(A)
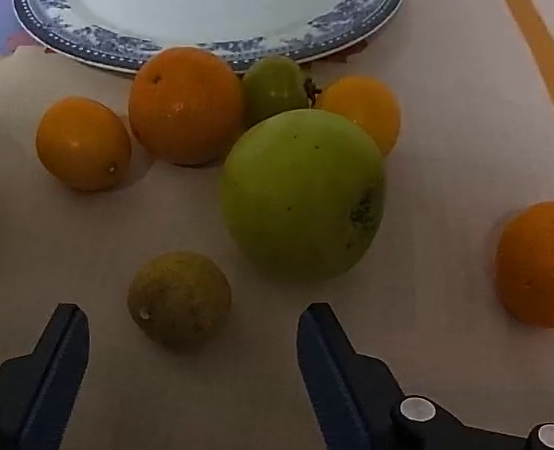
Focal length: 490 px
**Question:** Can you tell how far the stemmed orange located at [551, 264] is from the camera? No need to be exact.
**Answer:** Approx. 13 cm

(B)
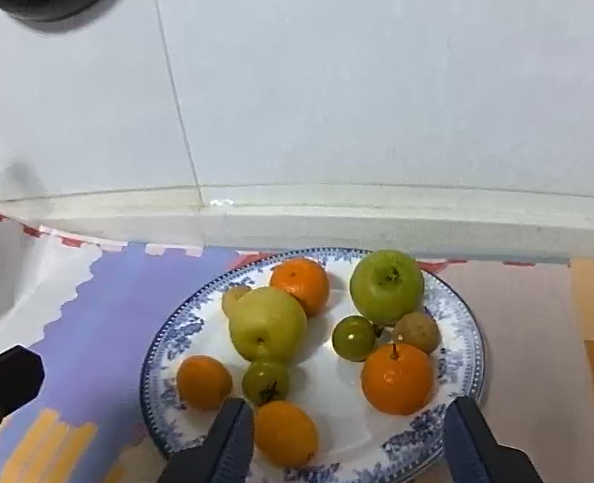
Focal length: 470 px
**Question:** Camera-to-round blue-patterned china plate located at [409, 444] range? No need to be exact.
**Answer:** Approx. 22 cm

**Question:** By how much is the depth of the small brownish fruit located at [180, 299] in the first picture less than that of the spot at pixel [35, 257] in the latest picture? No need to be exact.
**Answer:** 31 cm

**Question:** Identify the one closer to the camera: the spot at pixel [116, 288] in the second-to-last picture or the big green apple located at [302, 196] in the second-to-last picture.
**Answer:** The big green apple located at [302, 196] in the second-to-last picture

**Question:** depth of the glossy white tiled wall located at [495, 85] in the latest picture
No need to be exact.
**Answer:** Approx. 29 cm

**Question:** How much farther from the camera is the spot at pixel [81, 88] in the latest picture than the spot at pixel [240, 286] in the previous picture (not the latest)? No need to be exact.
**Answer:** 23 cm

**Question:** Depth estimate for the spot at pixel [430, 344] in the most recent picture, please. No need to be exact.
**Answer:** Approx. 27 cm

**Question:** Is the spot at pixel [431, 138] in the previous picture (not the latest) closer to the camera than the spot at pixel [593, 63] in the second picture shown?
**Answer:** Yep

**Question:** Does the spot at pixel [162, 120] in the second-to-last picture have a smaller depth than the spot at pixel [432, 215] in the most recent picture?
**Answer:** Yep

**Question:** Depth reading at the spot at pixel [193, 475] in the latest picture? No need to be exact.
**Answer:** Approx. 8 cm

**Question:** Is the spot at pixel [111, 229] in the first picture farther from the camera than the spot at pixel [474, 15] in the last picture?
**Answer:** Nope

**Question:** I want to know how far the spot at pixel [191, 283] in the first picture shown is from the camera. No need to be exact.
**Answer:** Approx. 13 cm

